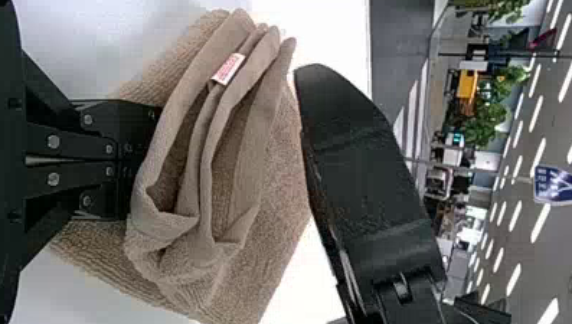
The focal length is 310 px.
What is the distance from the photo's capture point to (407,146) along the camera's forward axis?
5507 mm

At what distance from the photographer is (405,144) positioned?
5.415m

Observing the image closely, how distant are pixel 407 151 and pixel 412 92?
1.037 metres

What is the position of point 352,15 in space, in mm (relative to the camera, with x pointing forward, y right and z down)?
(427, 91, -203)

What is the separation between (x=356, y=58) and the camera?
470 mm

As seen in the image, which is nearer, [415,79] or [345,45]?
[345,45]

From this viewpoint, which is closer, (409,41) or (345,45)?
(345,45)

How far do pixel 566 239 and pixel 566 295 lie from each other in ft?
2.910

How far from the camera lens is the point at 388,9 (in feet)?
11.338

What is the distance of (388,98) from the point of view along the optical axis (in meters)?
4.078

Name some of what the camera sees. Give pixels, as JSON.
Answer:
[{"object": "towel", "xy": [270, 167]}]

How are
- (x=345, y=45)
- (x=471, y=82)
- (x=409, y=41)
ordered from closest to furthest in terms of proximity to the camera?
(x=345, y=45)
(x=409, y=41)
(x=471, y=82)

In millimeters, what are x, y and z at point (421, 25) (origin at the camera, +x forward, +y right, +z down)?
(4992, 2192, -2218)

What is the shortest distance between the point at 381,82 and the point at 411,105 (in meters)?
1.896

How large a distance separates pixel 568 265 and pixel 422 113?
339.8cm

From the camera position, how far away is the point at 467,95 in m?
8.420

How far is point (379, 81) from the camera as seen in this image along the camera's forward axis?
11.971ft

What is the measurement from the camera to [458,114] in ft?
31.708
